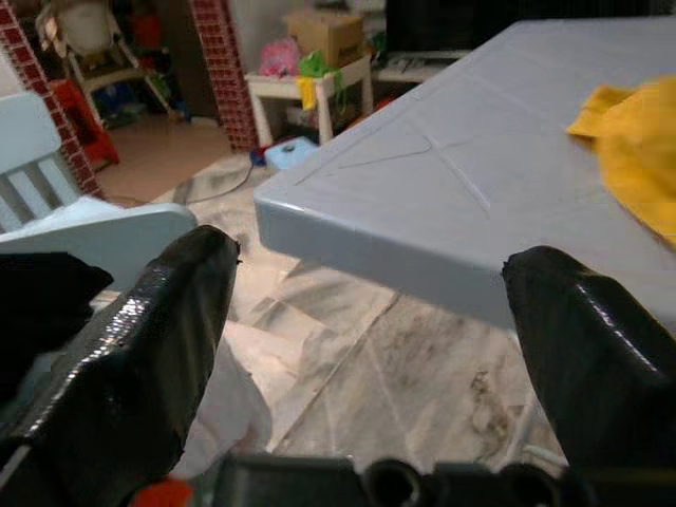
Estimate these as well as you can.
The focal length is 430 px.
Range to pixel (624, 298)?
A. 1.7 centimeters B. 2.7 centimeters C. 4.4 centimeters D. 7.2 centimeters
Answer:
D
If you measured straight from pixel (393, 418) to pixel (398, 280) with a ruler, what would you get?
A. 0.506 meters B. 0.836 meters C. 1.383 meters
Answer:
B
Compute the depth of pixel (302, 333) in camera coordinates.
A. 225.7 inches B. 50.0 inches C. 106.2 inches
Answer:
B
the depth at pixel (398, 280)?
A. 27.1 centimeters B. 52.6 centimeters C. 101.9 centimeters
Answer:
A
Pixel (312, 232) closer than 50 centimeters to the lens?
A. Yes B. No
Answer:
A
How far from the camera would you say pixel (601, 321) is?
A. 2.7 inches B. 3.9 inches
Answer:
A
